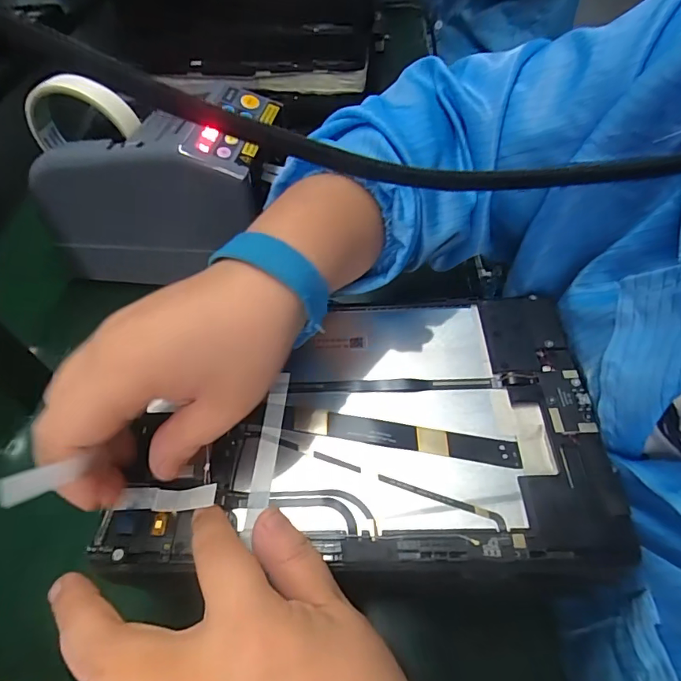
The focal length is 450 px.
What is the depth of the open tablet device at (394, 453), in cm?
23.5
